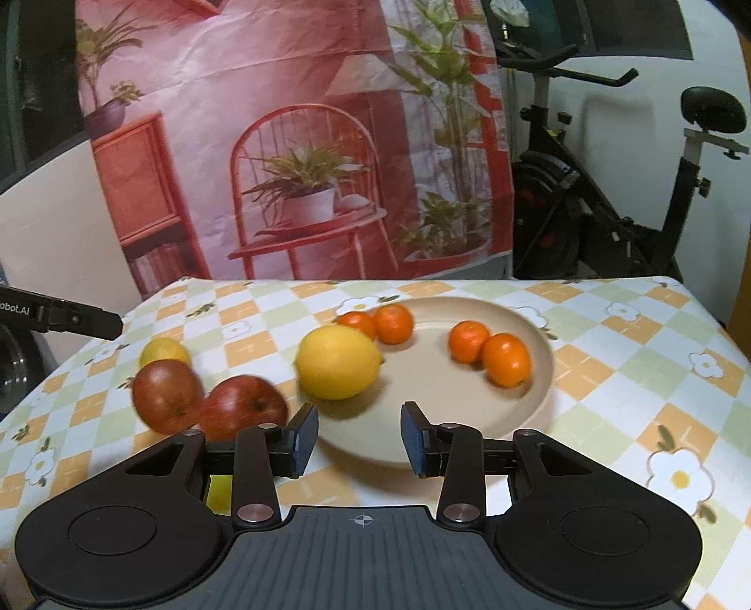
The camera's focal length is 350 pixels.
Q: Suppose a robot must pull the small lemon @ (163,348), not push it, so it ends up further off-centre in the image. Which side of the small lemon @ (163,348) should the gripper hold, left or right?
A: left
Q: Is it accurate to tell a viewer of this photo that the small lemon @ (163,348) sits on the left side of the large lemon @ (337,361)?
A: yes
